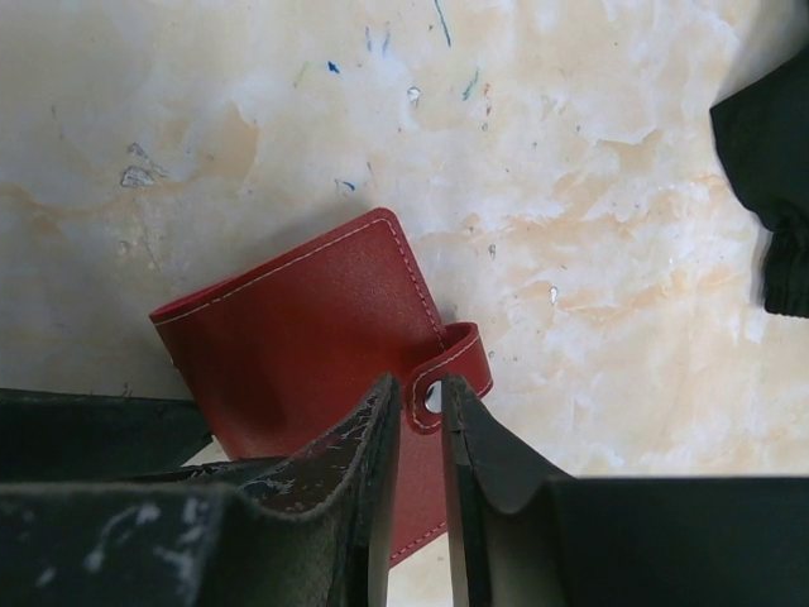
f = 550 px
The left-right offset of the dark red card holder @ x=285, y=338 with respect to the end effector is 3.8 centimetres to the left.
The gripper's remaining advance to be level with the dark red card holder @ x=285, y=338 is 1.0 centimetres.
